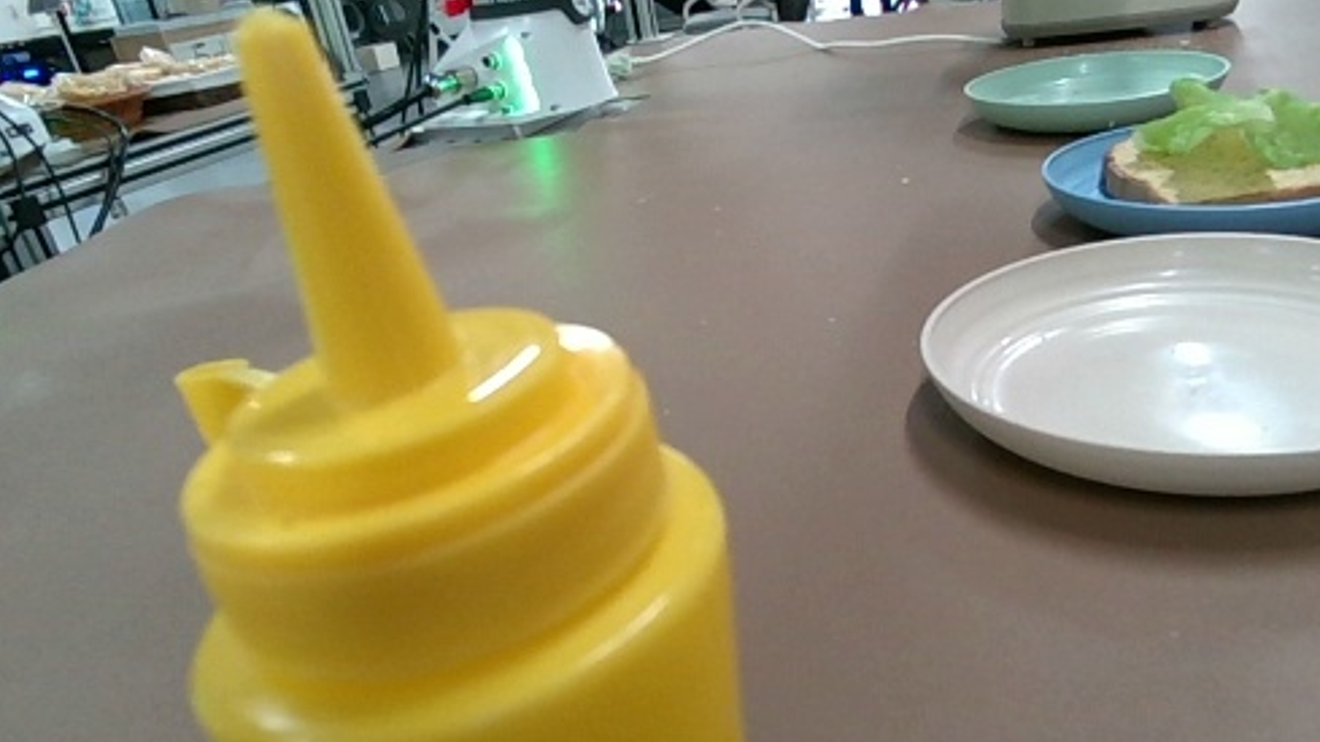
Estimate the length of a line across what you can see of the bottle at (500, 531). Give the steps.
Actual size ≈ 4.4 cm
Edges: (198, 567), (721, 505)
Size in pixels = √((721 - 198)² + (567 - 505)²) = 527 px
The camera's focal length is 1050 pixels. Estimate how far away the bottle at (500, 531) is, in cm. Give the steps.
Distance from the camera = focal length × actual size / size in pixels = 1050 × 4.4 / 527 = 8.8 cm
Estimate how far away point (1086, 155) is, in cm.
63.0
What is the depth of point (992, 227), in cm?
59.0
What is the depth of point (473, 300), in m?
0.593
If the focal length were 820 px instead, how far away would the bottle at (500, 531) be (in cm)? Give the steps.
Distance from the camera = focal length × actual size / size in pixels = 820 × 4.4 / 527 = 6.8 cm
